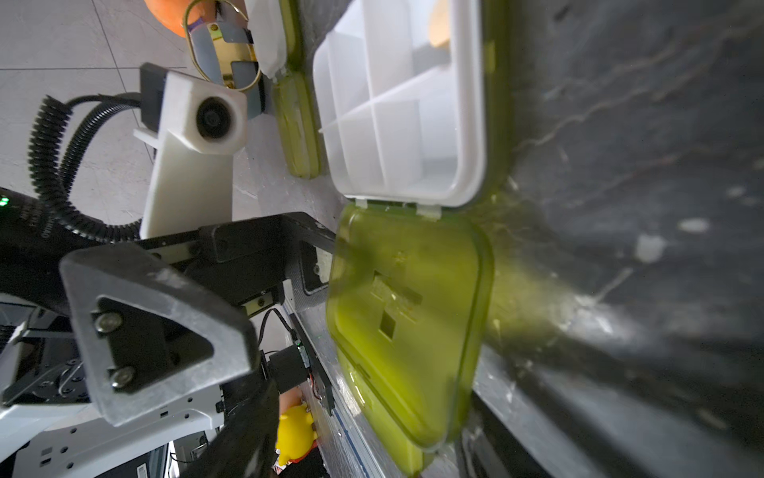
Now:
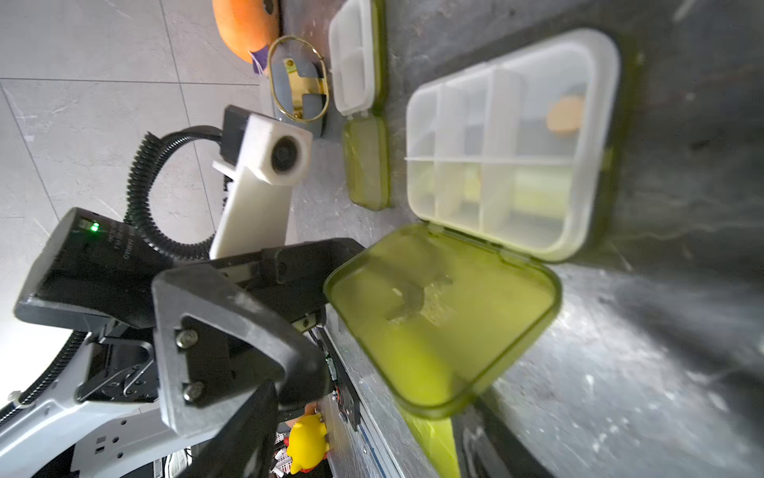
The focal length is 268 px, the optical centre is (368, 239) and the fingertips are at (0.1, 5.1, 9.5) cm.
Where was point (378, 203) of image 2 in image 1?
[309, 170]
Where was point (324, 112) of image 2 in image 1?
[256, 80]
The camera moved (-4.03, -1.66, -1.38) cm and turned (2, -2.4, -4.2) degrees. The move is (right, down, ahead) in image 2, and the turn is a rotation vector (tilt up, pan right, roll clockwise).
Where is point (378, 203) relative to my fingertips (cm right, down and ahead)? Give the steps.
In image 1: (309, 170)
Lens distortion: small
With the camera's turn undone = (309, 170) rotated by (-2, 2.4, 4.2) degrees = (326, 177)
Shift in x = 326 - 378 = -52 px
Pixels from centre = 326 - 368 = -42 px
Depth = (focal length * move right - pixels from centre * move ahead) / shift = (268 * (-4.03) - (-42) * (-1.38)) / (-52) = (-1080.04 - 57.96) / (-52) = -1138 / (-52) = 21.9 cm
Right of the camera = (x - centre x) * depth / focal length = (378 - 368) * 21.9 / 268 = 0.8 cm
Down from the camera = (y - centre y) * depth / focal length = (203 - 239) * 21.9 / 268 = -2.9 cm
From the fingertips = (right, down, depth) - fingertips = (0.8, -2.9, 21.9) - (0.1, 5.1, 9.5) = (0.7, -8.0, 12.4) cm
Between the fingers? no
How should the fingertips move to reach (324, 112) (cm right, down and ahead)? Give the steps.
In image 1: (256, 80)
Lens distortion: small
With the camera's turn undone = (256, 80) rotated by (-2, 2.4, 4.2) degrees = (282, 88)
Shift in x = 282 - 324 = -42 px
Pixels from centre = 282 - 368 = -86 px
Depth = (focal length * move right - pixels from centre * move ahead) / shift = (268 * (-4.03) - (-86) * (-1.38)) / (-42) = (-1080.04 - 118.68) / (-42) = -1198.72 / (-42) = 28.5 cm
Right of the camera ≈ -4.7 cm
Down from the camera ≈ -12.7 cm
From the fingertips = (right, down, depth) - fingertips = (-4.7, -12.7, 28.5) - (0.1, 5.1, 9.5) = (-4.8, -17.8, 19.0) cm
Between the fingers? no
